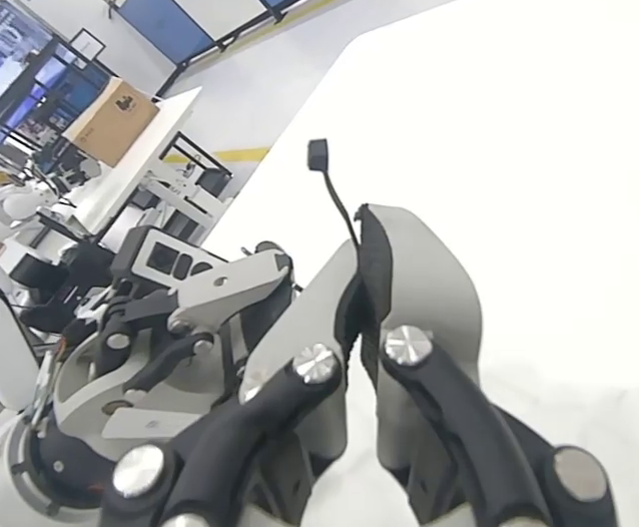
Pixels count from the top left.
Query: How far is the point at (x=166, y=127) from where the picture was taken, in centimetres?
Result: 161.2cm
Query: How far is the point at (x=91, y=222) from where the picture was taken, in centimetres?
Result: 156.0cm
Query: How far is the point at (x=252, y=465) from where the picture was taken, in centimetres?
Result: 7.6cm
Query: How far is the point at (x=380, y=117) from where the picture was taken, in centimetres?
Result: 50.0cm
